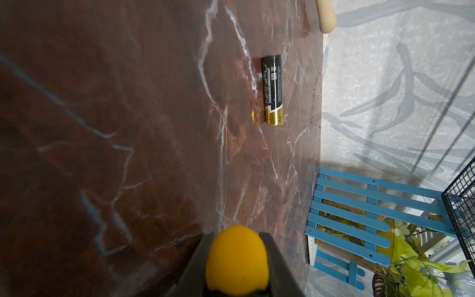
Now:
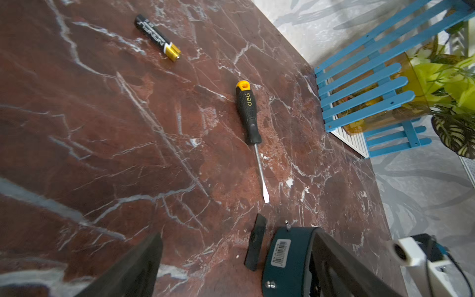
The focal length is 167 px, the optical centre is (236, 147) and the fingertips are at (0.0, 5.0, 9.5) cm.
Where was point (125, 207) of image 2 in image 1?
out of view
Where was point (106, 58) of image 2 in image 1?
[227, 79]
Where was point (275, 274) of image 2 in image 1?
out of view
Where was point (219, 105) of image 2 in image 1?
[271, 187]
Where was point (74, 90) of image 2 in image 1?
[173, 110]
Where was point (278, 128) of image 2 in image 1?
[288, 225]
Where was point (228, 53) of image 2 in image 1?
[296, 129]
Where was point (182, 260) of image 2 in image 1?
out of view
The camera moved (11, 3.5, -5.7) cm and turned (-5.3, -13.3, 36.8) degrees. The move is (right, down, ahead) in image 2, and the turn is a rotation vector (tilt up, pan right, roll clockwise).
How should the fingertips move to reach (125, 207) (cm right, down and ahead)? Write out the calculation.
In image 1: out of view, so can't triangulate
Depth ≈ 12.9 cm
Right of the camera ≈ -8.6 cm
Down from the camera ≈ 4.3 cm
From the fingertips = (right, down, depth) − fingertips = (-8.6, 4.3, 12.9) − (0.0, 5.0, 9.5) = (-8.6, -0.7, 3.4) cm
Between the fingers? no
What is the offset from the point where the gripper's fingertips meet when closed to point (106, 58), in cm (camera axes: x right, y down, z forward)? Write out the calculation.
In image 1: (227, 79)
Lens distortion: small
Corrected for the turn = (227, 79) rotated by (5.3, 13.3, -36.8) degrees = (219, 70)
Parallax in x = 219 − 106 = 113 px
Pixels from centre = 219 − 236 = -17 px
Depth = (focal length × move right − pixels from centre × move ahead) ÷ parallax = (167 × 11 − (-17) × (-5.7)) ÷ 113 = (1837 − 96.9) ÷ 113 = 1740.1 ÷ 113 = 15.4 cm
Right of the camera ≈ -12.1 cm
Down from the camera ≈ -7.8 cm
From the fingertips = (right, down, depth) − fingertips = (-12.1, -7.8, 15.4) − (0.0, 5.0, 9.5) = (-12.1, -12.8, 5.9) cm
Between the fingers? no
